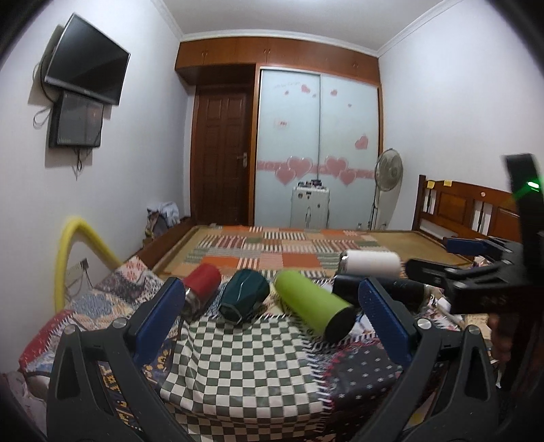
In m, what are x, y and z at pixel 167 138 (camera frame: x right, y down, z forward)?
(-1.237, -0.943, 2.108)

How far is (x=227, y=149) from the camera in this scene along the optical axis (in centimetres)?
275.4

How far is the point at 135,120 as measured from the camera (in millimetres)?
1362

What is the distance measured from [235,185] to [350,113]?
180.1cm

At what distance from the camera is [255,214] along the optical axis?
2367 millimetres

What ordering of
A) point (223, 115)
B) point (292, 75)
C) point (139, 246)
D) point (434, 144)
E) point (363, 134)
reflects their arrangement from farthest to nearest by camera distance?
point (223, 115) → point (363, 134) → point (292, 75) → point (139, 246) → point (434, 144)

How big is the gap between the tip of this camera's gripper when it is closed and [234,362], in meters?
0.191

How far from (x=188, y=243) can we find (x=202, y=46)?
2375 mm

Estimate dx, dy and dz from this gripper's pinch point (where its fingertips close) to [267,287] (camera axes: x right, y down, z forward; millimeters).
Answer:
(-8, 82, 217)

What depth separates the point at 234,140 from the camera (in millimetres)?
2729

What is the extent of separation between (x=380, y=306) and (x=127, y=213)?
183.6cm

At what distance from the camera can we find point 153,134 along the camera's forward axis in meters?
1.761

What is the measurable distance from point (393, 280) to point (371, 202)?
89.07 inches

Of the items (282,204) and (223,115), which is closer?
(282,204)

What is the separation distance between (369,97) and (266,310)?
266.0cm

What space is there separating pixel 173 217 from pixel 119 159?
0.813m

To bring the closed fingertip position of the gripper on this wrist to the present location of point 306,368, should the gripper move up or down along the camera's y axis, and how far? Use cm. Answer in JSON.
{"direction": "down", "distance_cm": 16.0}

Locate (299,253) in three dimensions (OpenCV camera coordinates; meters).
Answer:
(0.145, 0.182, 1.104)

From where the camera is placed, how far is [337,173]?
2274mm

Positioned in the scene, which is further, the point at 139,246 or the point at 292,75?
the point at 292,75

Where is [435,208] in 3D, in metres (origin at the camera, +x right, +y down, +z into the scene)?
(1.338, -0.083, 1.331)

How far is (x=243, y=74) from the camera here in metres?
2.213

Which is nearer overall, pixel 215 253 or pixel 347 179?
pixel 215 253

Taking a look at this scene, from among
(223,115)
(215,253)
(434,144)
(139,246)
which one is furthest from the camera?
(223,115)

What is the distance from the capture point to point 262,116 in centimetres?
211.4

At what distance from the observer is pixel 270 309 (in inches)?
14.20

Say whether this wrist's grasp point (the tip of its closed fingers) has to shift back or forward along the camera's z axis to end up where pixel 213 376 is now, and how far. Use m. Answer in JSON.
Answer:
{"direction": "forward", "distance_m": 0.068}
